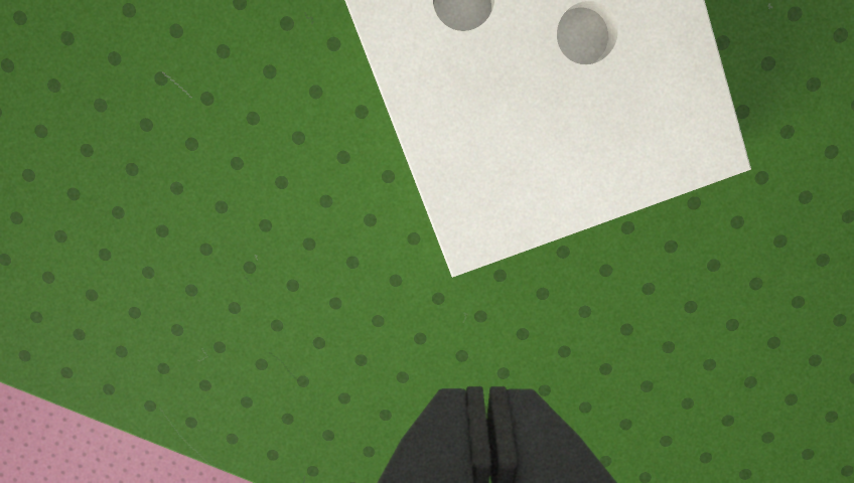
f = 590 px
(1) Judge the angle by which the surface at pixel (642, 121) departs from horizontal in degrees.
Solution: 0 degrees
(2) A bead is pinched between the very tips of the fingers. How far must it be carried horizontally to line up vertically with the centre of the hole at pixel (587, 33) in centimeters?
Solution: 7.0 cm
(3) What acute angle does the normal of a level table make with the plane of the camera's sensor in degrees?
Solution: 78 degrees
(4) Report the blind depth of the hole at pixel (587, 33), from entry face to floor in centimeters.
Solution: 0.9 cm
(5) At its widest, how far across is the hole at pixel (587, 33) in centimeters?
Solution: 1.5 cm
